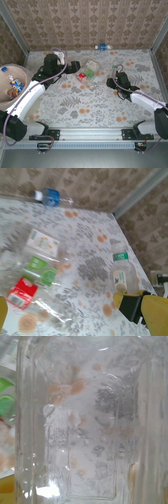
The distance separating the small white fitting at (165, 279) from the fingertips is 10.8 in.
